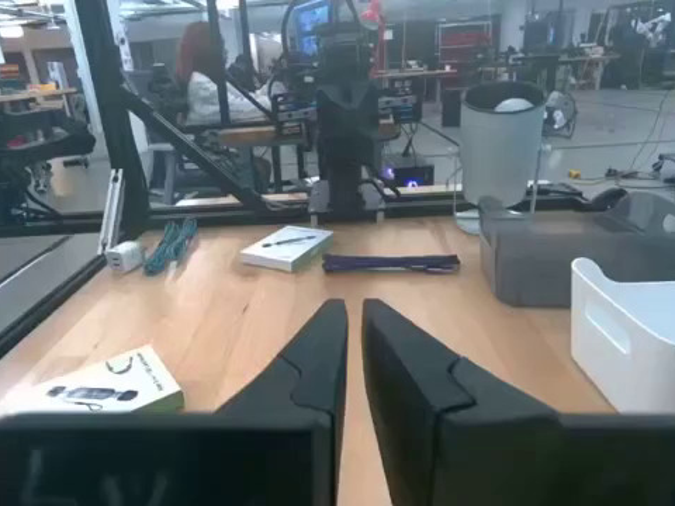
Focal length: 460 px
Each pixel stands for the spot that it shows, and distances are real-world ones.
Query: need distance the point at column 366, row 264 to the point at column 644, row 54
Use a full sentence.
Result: Between the point at column 366, row 264 and the point at column 644, row 54, the distance is 4922 mm.
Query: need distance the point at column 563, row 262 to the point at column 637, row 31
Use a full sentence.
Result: Between the point at column 563, row 262 and the point at column 637, row 31, the distance is 4899 mm.
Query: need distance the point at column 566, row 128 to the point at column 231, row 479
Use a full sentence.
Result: Between the point at column 566, row 128 and the point at column 231, row 479, the distance is 4959 mm.
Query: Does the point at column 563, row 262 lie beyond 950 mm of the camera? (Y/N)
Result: N.
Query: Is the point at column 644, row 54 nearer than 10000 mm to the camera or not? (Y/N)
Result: Y.
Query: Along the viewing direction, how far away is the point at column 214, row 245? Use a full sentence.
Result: The distance between the lens and the point at column 214, row 245 is 688 mm.
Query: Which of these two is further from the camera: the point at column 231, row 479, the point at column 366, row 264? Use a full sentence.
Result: Of the point at column 231, row 479 and the point at column 366, row 264, the one with the larger depth is the point at column 366, row 264.
